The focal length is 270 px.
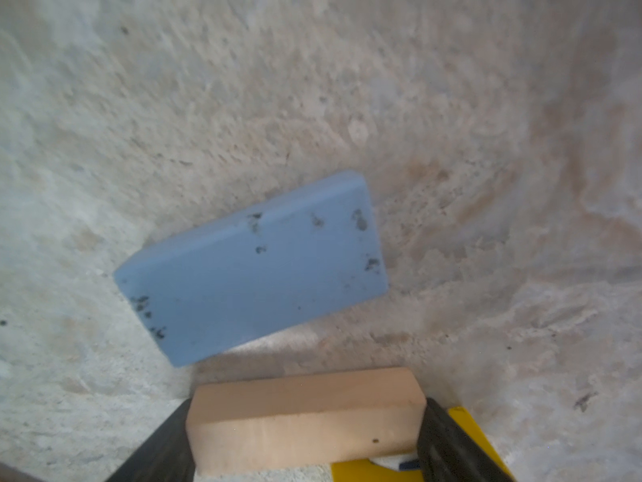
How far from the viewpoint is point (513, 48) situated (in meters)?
0.07

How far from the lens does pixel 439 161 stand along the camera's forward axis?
0.253 feet

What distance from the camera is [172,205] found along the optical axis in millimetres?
69

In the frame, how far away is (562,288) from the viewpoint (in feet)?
0.33

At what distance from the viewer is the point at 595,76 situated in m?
0.08

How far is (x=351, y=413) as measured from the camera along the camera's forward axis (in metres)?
0.08

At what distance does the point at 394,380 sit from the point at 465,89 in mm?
84

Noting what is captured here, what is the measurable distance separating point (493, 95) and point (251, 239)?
2.75 inches

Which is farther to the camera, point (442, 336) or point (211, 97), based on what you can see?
point (442, 336)

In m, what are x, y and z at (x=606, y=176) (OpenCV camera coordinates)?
(0.084, -0.017, 0.087)

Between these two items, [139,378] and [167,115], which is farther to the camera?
[139,378]

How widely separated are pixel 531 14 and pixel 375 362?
9.9 cm

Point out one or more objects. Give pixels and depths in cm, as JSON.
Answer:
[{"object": "tan bar", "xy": [299, 396], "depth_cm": 8.5}]

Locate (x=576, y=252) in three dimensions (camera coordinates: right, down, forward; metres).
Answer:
(0.084, 0.004, 0.095)

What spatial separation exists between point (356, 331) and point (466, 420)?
57 mm

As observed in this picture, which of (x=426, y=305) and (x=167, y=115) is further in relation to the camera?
(x=426, y=305)

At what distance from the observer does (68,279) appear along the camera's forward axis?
70 mm

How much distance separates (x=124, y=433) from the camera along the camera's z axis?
0.294 feet
